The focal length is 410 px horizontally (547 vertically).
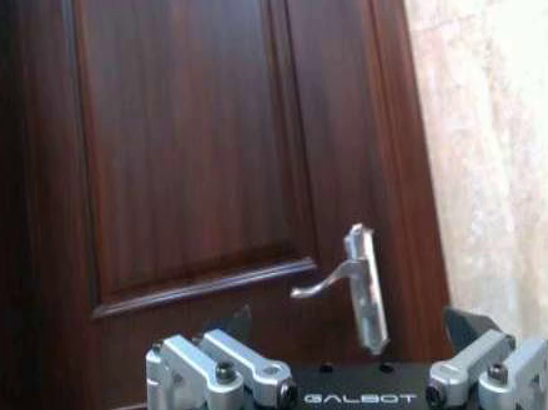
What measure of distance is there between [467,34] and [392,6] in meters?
0.095

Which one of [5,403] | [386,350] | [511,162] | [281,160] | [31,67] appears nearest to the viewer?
[511,162]

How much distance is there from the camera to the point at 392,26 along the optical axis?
481 mm

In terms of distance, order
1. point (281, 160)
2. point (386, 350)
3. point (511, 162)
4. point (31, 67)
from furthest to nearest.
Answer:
point (31, 67), point (281, 160), point (386, 350), point (511, 162)

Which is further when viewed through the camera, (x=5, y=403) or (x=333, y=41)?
(x=5, y=403)

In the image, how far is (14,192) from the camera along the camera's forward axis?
0.806m

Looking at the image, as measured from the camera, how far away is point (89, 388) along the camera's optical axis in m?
0.780

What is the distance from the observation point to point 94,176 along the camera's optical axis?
79.2 centimetres

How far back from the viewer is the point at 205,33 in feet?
2.333

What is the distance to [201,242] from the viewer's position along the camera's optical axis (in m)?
0.705

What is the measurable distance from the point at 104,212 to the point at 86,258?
0.072 m

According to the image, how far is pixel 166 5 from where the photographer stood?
0.742 m

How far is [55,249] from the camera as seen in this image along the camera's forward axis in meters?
0.817

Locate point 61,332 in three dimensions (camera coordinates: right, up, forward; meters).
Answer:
(-0.386, -0.175, 0.806)

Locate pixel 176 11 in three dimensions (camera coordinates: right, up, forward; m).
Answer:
(-0.170, 0.257, 0.734)

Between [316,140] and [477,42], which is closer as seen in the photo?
[477,42]

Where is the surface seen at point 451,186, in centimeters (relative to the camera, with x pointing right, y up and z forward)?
(21.3, 1.7, 46.6)

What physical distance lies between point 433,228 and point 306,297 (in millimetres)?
202

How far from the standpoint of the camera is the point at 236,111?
2.252ft

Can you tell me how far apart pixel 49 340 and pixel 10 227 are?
0.170m

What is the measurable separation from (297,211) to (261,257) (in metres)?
0.082

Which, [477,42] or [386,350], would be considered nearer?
[477,42]

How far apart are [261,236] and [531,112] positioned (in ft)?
1.336
